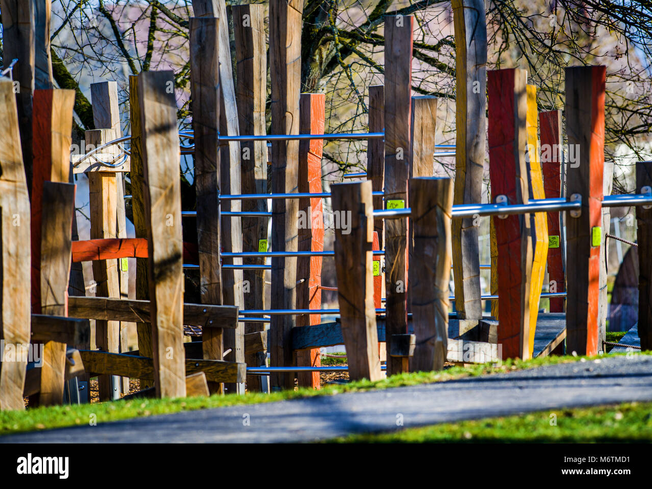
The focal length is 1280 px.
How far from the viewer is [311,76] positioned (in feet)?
62.4

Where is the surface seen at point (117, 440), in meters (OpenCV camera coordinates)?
(-0.89, 0.84, 5.49)

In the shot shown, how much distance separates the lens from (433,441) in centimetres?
511

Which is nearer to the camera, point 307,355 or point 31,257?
point 31,257

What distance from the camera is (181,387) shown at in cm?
753

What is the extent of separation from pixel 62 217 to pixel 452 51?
14.1 metres

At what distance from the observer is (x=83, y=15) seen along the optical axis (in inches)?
771

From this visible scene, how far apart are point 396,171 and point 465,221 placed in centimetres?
146

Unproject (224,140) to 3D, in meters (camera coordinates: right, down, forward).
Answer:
(-0.81, -0.83, 10.30)

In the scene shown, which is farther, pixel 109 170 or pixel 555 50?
pixel 555 50

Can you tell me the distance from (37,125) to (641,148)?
12461 millimetres

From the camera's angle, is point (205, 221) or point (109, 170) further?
point (109, 170)

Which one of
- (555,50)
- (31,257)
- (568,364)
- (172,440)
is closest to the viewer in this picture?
(172,440)

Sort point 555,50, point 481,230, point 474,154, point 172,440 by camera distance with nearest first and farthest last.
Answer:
point 172,440, point 474,154, point 555,50, point 481,230

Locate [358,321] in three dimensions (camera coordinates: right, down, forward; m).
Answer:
(0.19, 0.44, 7.34)

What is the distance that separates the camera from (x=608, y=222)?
13818mm

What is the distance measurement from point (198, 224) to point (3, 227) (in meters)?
2.38

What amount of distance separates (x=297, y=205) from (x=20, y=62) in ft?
10.2

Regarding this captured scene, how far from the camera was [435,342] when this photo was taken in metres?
7.63

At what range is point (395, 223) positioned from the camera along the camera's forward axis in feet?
30.0

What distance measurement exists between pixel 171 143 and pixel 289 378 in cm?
426

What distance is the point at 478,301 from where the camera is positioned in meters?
10.5

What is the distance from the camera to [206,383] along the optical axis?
801 cm
